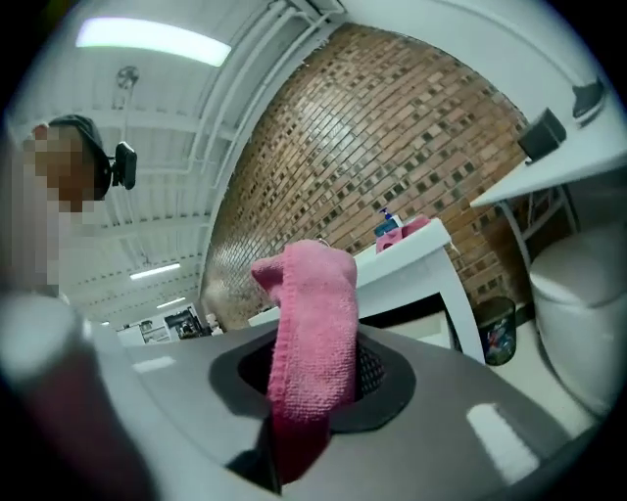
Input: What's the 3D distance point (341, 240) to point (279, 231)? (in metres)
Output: 0.585 meters.
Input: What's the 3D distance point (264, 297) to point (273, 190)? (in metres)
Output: 1.183 meters.
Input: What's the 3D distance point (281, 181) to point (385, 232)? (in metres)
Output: 0.996 meters.
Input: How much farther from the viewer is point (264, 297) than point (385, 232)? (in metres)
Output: 1.205 meters.
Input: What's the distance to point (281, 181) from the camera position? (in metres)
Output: 1.123 meters.
